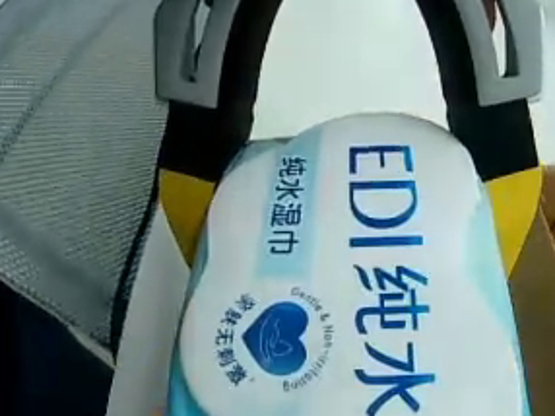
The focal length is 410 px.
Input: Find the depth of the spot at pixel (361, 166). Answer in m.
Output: 0.103 meters from the camera.
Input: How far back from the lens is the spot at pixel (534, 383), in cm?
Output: Estimated at 14.4 centimeters.
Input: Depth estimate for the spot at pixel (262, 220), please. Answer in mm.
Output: The spot at pixel (262, 220) sits about 99 millimeters away.
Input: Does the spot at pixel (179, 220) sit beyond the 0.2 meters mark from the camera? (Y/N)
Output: N
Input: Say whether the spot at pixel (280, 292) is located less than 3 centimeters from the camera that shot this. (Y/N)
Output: N
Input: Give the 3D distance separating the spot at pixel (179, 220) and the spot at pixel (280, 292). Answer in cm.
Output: The distance is about 5.4 centimeters.
